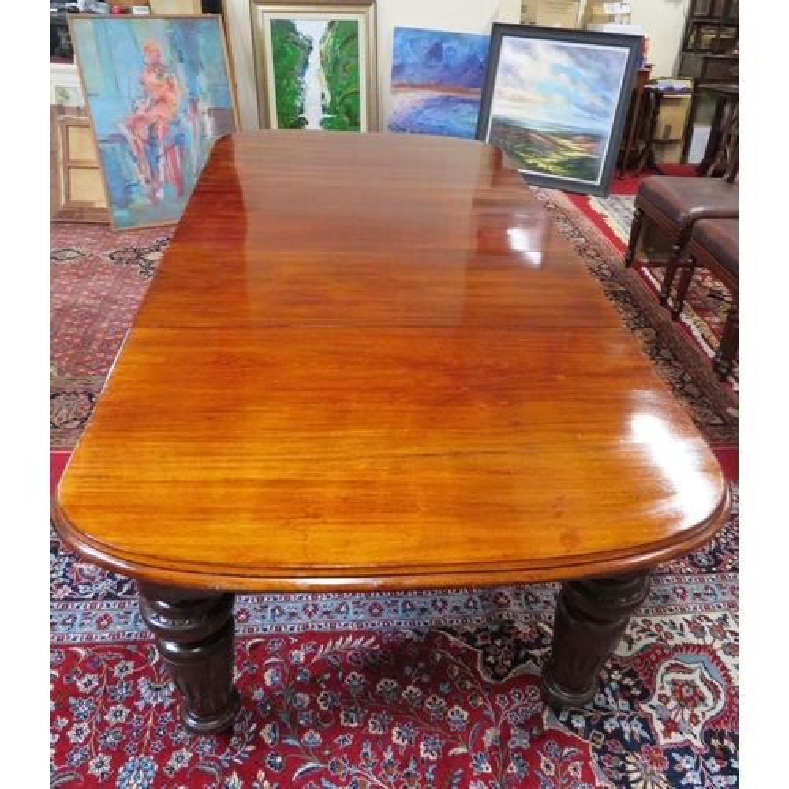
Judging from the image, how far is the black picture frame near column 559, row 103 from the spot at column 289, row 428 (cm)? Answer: roughly 334 centimeters
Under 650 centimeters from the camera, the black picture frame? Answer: yes
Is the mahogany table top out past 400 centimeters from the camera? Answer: no
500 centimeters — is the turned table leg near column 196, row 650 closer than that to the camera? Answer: yes
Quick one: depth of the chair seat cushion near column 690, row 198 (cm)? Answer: roughly 349 centimeters
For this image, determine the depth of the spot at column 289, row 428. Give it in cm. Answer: roughly 201 centimeters
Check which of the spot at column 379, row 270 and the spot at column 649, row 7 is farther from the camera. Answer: the spot at column 649, row 7
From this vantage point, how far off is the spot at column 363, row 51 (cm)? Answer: roughly 474 centimeters
